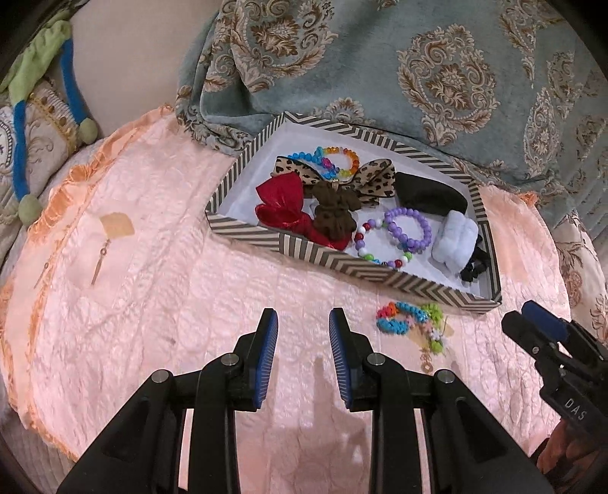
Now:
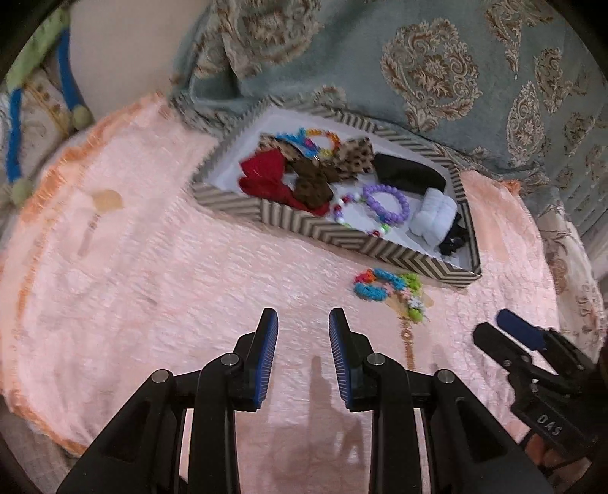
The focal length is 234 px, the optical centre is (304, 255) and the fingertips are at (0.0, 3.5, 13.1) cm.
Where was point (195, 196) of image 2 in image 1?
[210, 226]
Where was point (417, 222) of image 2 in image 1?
[439, 249]
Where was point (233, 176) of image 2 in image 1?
[249, 203]
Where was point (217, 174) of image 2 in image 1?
[231, 199]
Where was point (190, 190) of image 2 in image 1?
[205, 219]
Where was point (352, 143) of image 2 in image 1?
[373, 166]
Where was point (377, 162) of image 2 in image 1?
[398, 184]
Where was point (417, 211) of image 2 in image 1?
[439, 236]
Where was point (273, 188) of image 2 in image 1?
[293, 218]
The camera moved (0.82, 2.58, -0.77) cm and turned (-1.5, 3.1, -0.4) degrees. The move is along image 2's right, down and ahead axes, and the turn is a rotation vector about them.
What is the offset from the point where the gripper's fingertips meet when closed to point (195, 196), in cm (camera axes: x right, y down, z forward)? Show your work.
Same point in image 1: (210, 226)
Lens distortion: too large to triangulate
Depth ≈ 22.3 cm
Right of the camera ≈ -11.5 cm
Down from the camera ≈ -6.2 cm
Offset = (right, down, depth) - fingertips = (-11.5, -6.2, 22.3) - (0.0, 3.5, 13.1) = (-11.5, -9.7, 9.2) cm
Between the fingers? no
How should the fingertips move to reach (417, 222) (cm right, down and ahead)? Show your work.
Same point in image 1: (439, 249)
Lens distortion: too large to triangulate
Depth ≈ 23.9 cm
Right of the camera ≈ 12.6 cm
Down from the camera ≈ -3.6 cm
Offset = (right, down, depth) - fingertips = (12.6, -3.6, 23.9) - (0.0, 3.5, 13.1) = (12.6, -7.1, 10.8) cm
Between the fingers? no
